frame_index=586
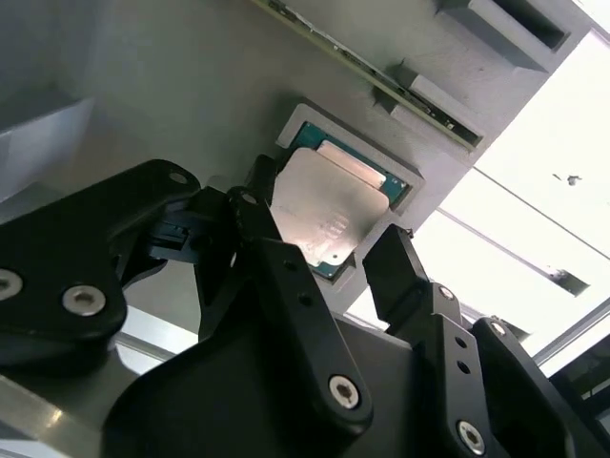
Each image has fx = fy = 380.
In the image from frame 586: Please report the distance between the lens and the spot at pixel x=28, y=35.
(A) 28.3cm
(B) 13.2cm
(B)
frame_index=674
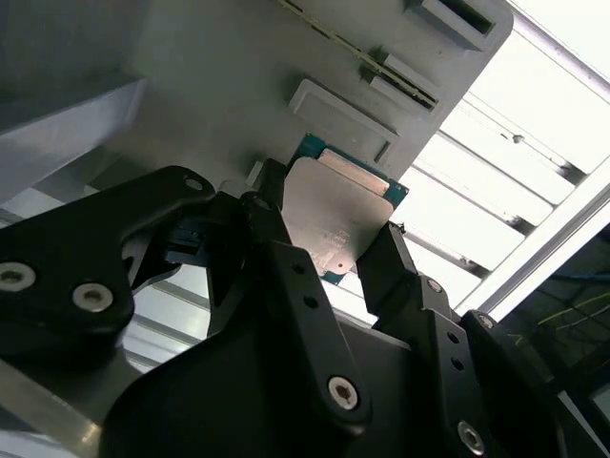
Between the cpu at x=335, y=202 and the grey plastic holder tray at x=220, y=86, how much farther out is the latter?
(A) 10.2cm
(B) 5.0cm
(B)
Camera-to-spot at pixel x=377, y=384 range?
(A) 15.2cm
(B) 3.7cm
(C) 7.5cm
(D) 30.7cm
(C)
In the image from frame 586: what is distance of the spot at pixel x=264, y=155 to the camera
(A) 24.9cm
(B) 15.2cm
(B)
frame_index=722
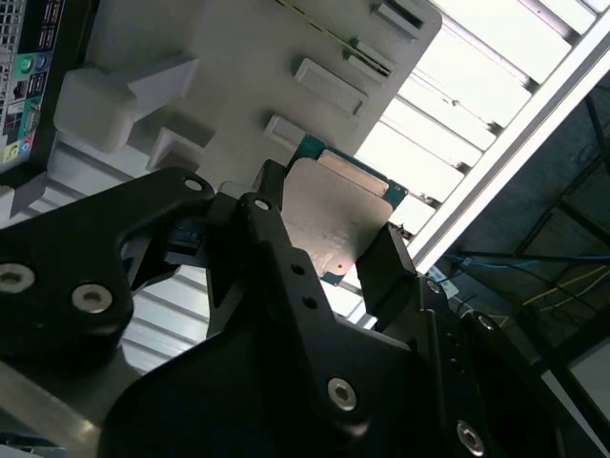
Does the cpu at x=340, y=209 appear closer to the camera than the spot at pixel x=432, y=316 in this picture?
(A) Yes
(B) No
(B)
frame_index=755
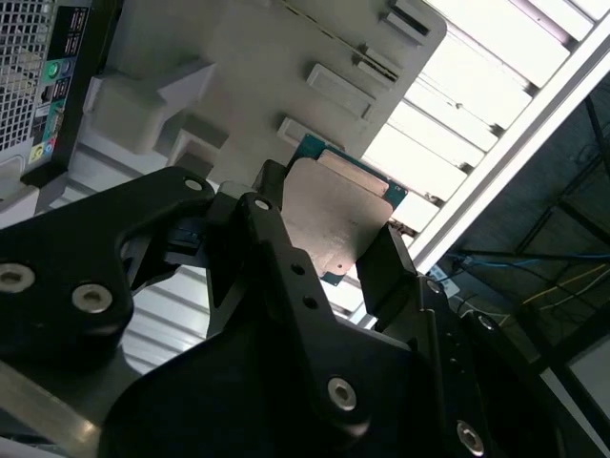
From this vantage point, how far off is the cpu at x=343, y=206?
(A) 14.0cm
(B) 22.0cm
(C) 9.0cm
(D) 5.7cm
(A)
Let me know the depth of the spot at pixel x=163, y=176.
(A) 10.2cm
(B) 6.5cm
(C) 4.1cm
(A)
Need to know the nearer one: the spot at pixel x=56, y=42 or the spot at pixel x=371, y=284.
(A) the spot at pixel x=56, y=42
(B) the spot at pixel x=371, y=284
(B)
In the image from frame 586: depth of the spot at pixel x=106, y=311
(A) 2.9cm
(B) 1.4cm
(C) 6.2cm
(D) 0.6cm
(C)
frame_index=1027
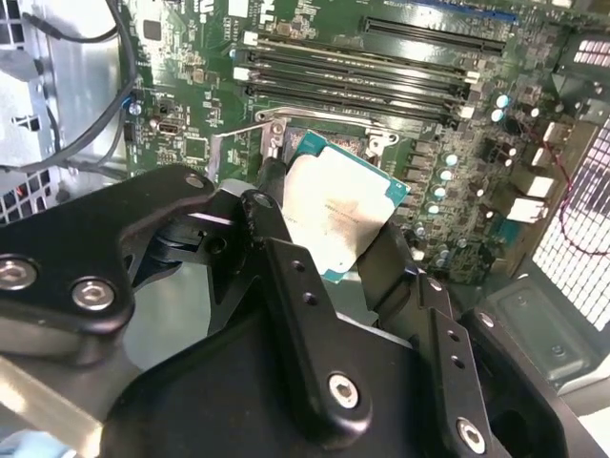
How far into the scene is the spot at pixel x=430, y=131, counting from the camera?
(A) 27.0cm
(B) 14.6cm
(A)
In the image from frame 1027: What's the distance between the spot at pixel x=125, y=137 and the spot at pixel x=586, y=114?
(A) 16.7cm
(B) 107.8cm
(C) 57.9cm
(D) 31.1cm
(D)
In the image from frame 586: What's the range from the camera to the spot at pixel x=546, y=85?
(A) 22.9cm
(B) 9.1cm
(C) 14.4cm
(C)
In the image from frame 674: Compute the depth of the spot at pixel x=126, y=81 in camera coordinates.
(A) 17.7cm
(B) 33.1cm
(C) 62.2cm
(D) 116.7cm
(A)
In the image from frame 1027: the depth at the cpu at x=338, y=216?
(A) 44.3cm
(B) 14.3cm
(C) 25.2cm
(B)
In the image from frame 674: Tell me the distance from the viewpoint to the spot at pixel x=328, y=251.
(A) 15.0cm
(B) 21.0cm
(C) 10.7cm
(A)
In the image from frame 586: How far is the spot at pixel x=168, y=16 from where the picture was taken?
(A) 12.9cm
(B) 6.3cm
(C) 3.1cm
(A)
